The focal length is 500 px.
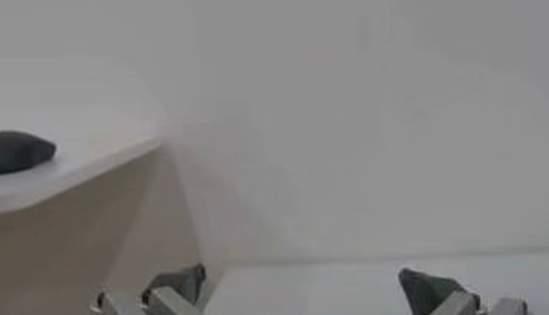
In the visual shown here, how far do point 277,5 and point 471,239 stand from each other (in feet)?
1.393

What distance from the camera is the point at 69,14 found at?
0.705 metres

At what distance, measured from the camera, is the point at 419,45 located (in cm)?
66.1

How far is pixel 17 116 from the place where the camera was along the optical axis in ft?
2.461

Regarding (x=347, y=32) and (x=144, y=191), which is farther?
(x=144, y=191)

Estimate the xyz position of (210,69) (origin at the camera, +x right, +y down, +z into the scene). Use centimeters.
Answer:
(-8.9, -12.2, 70.1)

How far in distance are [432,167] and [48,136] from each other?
55.9 cm

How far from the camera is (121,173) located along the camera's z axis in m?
0.752

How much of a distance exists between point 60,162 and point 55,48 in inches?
9.69

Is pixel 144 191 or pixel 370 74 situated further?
pixel 144 191

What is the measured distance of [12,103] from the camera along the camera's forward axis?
74.5 centimetres

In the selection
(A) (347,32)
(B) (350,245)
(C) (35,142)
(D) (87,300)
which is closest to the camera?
(C) (35,142)

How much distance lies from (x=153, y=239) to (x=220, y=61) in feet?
0.946

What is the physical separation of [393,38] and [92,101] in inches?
17.07

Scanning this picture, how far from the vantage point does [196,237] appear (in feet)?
2.500

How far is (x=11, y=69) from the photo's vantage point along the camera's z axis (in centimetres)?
73.3

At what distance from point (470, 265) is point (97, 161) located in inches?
19.50

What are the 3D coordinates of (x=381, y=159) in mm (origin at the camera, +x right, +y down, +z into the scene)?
(150, 3, 701)

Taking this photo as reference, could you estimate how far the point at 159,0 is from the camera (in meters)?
0.687

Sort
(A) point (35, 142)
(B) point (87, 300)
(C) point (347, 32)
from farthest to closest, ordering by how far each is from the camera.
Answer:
(B) point (87, 300) > (C) point (347, 32) > (A) point (35, 142)

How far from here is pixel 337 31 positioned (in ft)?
2.197

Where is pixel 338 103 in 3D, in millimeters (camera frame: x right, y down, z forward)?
(89, -75, 691)

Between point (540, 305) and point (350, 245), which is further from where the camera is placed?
point (350, 245)
